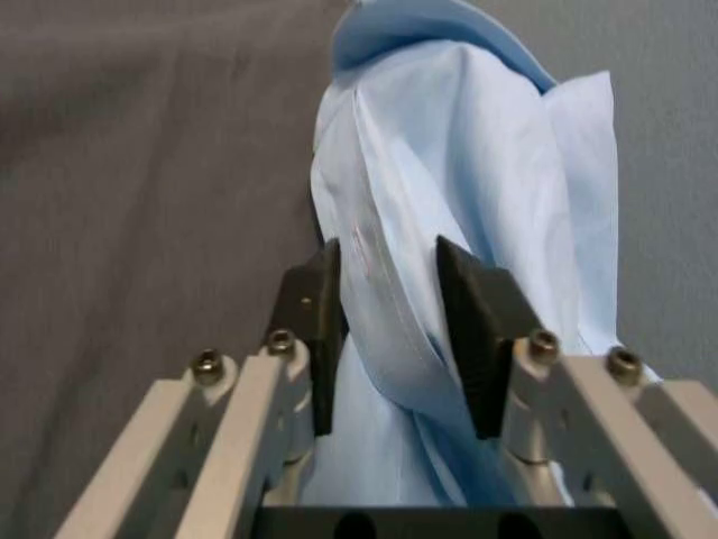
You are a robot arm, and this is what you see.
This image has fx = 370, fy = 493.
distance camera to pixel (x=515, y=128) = 0.153 m
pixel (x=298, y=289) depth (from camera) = 0.115 m
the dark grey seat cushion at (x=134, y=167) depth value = 0.151 m
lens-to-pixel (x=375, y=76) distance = 0.164 m
